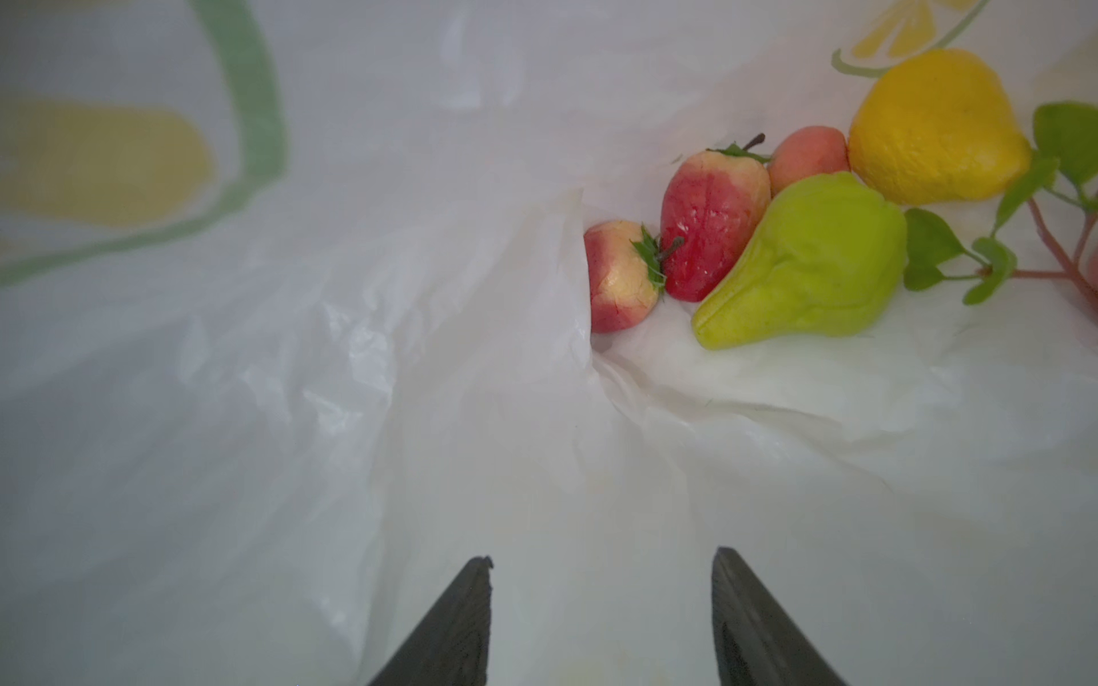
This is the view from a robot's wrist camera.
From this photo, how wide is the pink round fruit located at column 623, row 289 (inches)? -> 1.3
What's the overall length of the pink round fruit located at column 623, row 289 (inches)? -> 2.3
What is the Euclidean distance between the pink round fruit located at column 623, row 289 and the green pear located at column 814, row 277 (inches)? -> 3.5
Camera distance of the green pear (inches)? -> 6.0
